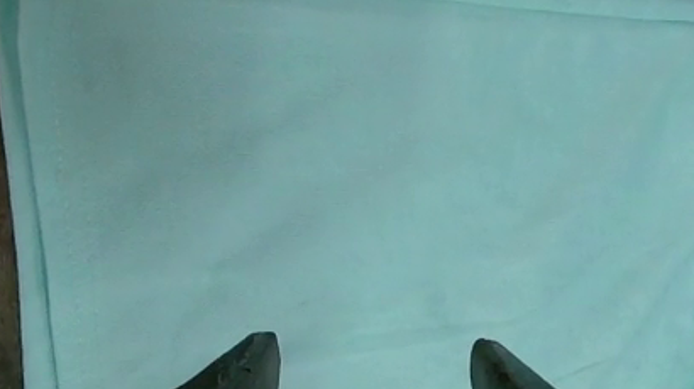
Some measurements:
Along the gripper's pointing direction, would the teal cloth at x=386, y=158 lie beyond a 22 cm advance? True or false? False
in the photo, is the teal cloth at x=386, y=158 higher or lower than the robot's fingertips Higher
